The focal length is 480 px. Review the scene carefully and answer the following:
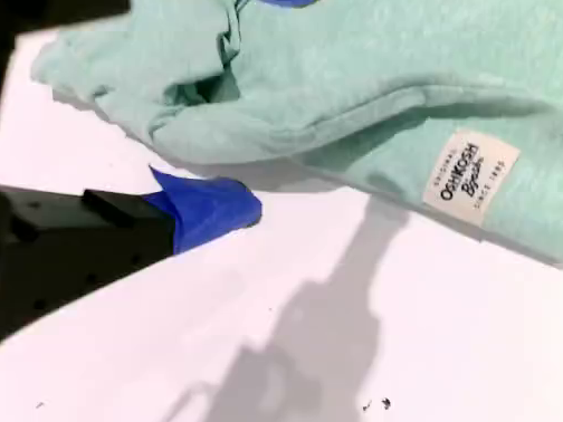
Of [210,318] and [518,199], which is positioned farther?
[210,318]

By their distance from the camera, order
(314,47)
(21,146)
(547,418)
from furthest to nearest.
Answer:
(21,146)
(314,47)
(547,418)

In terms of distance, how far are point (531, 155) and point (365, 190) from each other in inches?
2.00

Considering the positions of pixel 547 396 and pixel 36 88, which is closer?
pixel 547 396

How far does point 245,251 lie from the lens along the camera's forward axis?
0.185 meters

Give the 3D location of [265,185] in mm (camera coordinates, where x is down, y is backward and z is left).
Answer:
(-11, -184, 6)

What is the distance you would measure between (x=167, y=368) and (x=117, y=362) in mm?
29

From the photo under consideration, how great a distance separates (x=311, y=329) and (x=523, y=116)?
0.324 feet

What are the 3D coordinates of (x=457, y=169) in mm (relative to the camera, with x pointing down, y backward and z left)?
(-13, -137, -51)

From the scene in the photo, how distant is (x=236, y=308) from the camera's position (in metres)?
0.184

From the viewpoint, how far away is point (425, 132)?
5.74 inches

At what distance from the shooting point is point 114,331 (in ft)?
0.711

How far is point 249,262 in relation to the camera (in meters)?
0.183

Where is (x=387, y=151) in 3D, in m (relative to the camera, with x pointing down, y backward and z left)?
(-0.021, -0.152, -0.034)

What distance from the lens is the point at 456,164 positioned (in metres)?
0.138

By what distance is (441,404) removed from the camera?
13.9 cm

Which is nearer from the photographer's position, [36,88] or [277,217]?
[277,217]

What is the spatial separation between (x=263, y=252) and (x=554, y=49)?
0.389ft

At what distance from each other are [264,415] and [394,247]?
8.1 cm

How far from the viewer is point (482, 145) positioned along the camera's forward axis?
0.135 meters

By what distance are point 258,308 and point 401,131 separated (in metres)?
0.087

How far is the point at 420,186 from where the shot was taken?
0.144 m

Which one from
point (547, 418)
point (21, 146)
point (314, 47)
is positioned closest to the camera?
point (547, 418)
